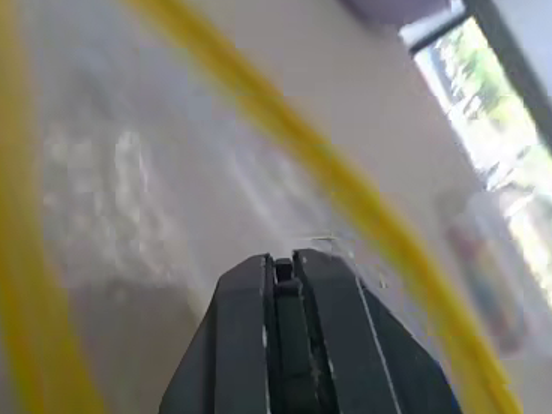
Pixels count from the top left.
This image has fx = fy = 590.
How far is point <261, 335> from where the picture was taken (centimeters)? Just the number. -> 7.0
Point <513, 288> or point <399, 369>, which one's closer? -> point <399, 369>
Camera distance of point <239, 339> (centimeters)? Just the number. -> 7.0
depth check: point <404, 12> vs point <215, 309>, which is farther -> point <404, 12>
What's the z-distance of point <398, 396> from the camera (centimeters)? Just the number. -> 6.3
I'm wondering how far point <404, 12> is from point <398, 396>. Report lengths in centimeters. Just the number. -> 37.0
